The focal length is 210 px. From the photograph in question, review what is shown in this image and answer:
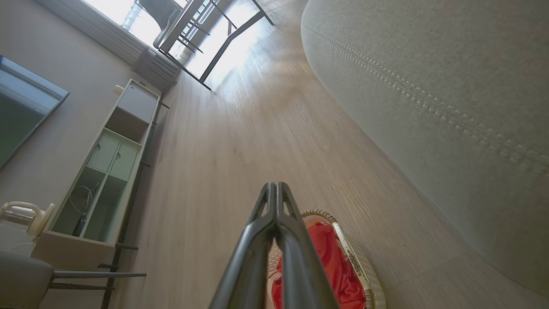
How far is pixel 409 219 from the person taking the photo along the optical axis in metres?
0.423

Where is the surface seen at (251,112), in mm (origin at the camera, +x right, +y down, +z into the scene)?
(-116, -208, 1089)

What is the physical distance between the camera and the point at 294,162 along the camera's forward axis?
2.364 feet

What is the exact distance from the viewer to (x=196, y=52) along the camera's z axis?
289.3cm

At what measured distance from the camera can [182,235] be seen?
40.87 inches

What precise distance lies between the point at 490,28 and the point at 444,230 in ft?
1.198

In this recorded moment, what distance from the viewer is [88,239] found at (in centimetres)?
121.5

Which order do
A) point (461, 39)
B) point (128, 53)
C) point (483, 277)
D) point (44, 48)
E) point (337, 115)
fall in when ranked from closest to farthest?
point (461, 39) < point (483, 277) < point (337, 115) < point (44, 48) < point (128, 53)

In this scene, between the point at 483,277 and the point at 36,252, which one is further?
the point at 36,252

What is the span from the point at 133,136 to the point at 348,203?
218.9cm

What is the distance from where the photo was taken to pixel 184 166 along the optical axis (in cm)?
143.5

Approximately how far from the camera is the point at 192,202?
111.8 cm

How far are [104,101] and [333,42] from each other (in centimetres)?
287.6

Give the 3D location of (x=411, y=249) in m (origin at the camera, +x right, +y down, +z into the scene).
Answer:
(0.261, 0.183, 0.399)

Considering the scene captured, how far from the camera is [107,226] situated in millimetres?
1437

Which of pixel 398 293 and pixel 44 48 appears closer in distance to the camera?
pixel 398 293

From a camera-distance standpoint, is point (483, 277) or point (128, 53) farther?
point (128, 53)

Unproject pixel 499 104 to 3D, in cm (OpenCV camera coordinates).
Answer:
(14.6, -3.2, 13.1)

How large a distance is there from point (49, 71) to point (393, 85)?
10.319 feet

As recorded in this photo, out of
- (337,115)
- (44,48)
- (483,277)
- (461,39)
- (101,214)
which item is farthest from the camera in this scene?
(44,48)

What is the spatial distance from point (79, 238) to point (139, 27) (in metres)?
2.957

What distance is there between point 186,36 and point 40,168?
2.037 metres

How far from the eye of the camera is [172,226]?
1164mm
